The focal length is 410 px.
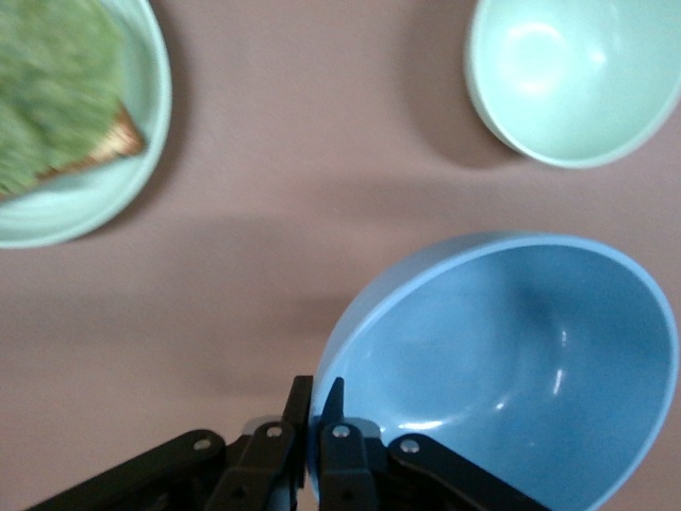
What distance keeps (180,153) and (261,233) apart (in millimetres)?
75

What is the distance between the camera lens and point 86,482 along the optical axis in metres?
0.10

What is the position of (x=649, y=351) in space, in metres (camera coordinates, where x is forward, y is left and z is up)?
(0.151, -0.113, -0.034)

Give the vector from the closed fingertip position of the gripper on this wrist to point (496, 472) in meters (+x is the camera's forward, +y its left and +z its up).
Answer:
(0.021, -0.080, -0.034)

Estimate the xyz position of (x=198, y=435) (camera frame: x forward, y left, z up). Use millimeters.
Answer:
(112, 40, -48)

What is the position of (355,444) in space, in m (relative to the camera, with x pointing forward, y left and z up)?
(0.112, -0.003, -0.050)

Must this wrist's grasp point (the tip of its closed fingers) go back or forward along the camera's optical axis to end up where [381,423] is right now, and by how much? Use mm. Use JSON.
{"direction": "forward", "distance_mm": 27}

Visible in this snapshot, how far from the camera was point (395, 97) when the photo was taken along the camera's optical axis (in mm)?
281

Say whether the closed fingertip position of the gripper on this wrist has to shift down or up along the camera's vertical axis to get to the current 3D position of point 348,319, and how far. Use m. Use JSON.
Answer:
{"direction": "up", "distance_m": 0.042}

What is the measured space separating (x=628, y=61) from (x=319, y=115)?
0.670 ft

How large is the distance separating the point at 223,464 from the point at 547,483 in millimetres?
140

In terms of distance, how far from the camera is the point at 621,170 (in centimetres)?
31.2

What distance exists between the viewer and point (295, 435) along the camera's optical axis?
0.386ft

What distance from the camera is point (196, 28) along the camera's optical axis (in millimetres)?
258

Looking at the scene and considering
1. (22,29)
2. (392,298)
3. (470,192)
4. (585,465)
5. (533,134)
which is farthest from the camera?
(470,192)

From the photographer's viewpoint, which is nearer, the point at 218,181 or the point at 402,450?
the point at 402,450

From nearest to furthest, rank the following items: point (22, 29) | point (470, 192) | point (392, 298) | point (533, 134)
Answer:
1. point (392, 298)
2. point (22, 29)
3. point (533, 134)
4. point (470, 192)

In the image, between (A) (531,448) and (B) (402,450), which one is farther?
(A) (531,448)

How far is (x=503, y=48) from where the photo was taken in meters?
0.27

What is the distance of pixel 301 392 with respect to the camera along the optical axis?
147 mm

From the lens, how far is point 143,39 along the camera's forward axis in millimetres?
243

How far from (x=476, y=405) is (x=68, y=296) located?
27.4cm

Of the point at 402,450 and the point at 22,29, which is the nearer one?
the point at 402,450

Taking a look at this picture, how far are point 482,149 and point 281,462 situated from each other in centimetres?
26.1

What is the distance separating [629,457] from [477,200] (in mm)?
189

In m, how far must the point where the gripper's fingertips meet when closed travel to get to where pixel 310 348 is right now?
0.15

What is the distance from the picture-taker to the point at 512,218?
310 mm
